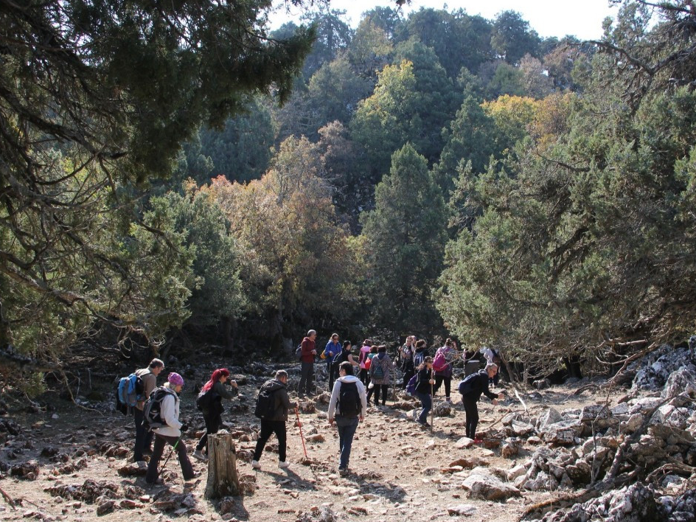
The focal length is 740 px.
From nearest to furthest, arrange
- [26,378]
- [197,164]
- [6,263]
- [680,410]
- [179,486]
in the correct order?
[6,263] < [26,378] < [179,486] < [680,410] < [197,164]

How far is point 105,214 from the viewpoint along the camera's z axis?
7.83 m

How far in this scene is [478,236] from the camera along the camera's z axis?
36.8ft

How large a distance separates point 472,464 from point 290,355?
2179 centimetres

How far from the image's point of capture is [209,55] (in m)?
6.91

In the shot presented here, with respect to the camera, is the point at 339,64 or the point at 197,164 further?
the point at 339,64

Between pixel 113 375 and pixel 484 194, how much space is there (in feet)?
48.0

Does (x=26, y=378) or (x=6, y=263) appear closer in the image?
(x=6, y=263)

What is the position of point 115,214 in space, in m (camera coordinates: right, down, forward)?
(-2.33, -0.46, 7.44)

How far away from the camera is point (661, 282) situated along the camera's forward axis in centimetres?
843

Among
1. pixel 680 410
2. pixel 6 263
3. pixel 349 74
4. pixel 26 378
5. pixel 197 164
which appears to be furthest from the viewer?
pixel 349 74

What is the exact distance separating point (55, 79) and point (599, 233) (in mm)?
6250

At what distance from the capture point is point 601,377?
20960 millimetres

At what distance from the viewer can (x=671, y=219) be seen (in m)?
8.00

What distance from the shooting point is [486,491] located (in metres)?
8.98

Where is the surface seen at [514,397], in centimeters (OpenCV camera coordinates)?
(396, 324, 1734)

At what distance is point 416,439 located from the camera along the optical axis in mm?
12758

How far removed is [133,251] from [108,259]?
14.1ft

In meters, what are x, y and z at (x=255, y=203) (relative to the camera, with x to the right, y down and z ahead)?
(-4.16, -2.57, 33.24)

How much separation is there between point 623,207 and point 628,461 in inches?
128

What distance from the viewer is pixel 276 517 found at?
815 cm

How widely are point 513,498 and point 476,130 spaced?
40188 millimetres

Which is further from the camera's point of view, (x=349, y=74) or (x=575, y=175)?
(x=349, y=74)
